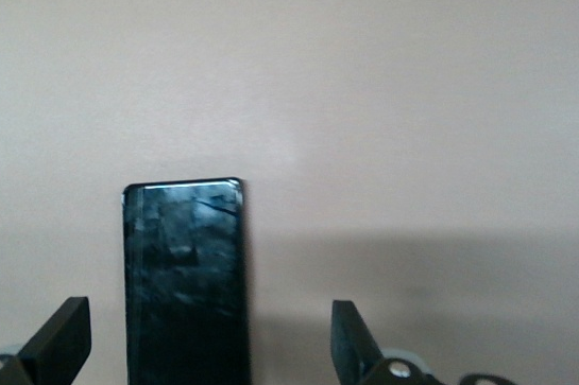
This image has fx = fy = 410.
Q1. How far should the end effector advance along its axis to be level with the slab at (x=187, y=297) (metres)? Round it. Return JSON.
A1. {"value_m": 0.07}

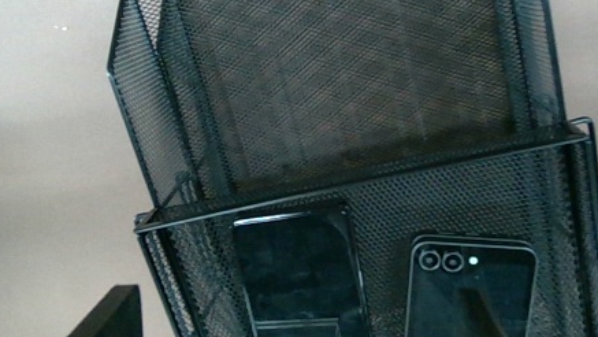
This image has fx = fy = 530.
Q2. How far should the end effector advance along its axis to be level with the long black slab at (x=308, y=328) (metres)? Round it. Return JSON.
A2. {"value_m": 0.15}

